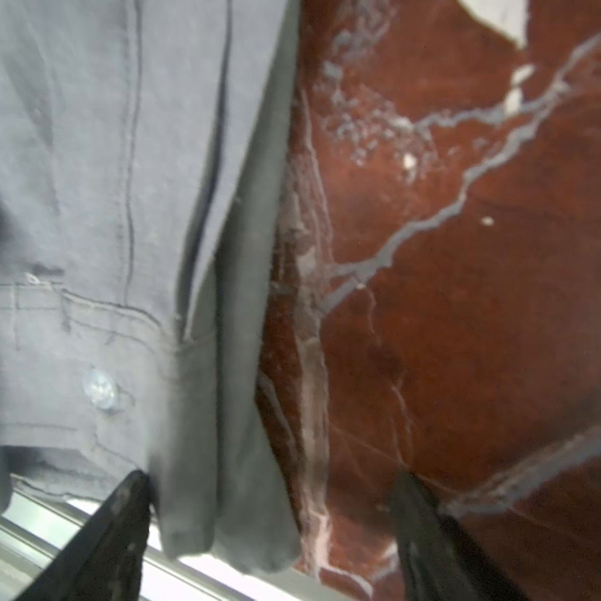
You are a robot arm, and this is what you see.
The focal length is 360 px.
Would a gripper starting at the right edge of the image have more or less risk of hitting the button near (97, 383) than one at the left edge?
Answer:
Less.
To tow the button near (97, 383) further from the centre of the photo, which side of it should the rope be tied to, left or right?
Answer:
Left.
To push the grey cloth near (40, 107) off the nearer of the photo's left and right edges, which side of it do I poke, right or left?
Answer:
Right.
